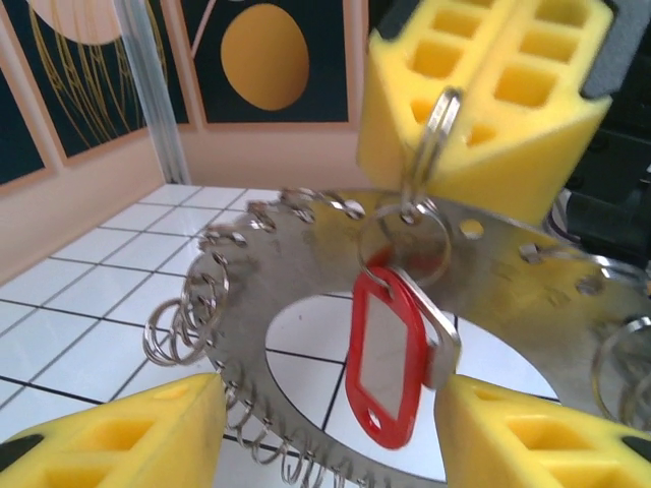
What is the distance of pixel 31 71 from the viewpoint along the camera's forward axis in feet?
1.990

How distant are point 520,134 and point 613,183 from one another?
0.079m

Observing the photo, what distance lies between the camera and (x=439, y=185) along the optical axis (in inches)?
2.92

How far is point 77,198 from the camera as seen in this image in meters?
0.700

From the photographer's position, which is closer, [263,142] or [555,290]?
[555,290]

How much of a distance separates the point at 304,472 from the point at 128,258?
0.430m

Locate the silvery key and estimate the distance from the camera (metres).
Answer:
(439, 346), 0.078 metres

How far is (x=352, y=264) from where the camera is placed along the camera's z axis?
0.089m

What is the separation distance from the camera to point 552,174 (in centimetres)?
8.1

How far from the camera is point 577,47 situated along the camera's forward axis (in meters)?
0.081

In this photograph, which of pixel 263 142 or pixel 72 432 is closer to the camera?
pixel 72 432

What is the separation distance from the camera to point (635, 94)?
4.54 inches

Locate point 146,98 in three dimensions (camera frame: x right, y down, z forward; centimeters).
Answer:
(-36.3, -30.4, 82.1)

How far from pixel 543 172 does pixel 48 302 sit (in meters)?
0.593

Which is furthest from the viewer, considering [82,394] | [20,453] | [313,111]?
[313,111]

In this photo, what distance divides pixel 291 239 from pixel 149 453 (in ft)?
0.163

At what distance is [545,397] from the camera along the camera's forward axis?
339 mm

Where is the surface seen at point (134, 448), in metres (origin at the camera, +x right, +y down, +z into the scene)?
(-0.029, 0.031, 0.061)
